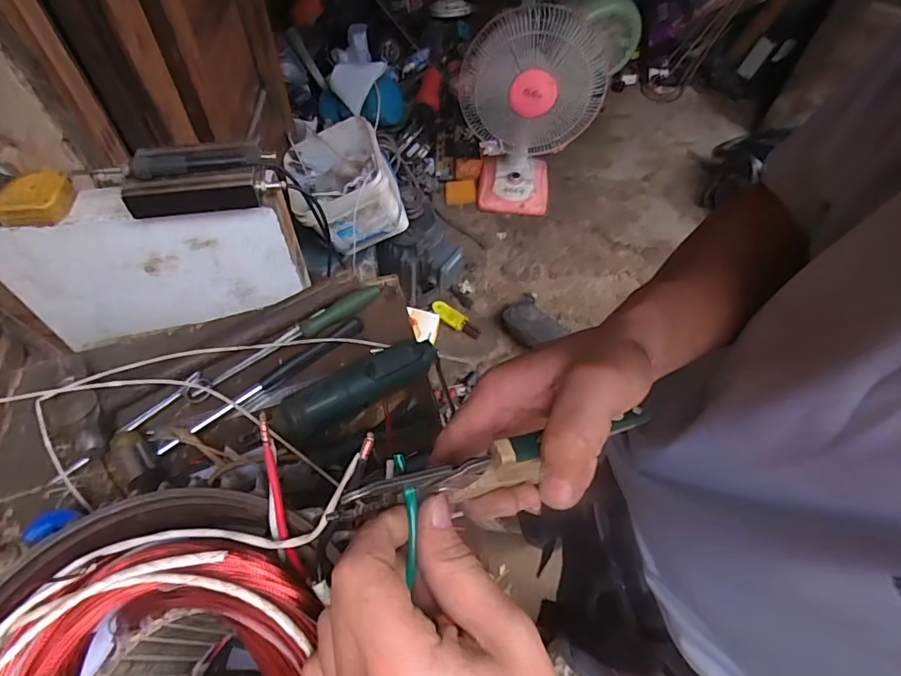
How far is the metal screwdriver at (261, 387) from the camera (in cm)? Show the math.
Opposite edges: (159, 454), (361, 327)
Actual span across the view ~ 26.8 cm
Apparent span = sqrt((361 - 159)**2 + (454 - 327)**2) = 239 px
Focal length ~ 520 px
Distance from the camera = focal length * actual span / apparent span = 520 * 26.8 / 239 = 58.3 cm
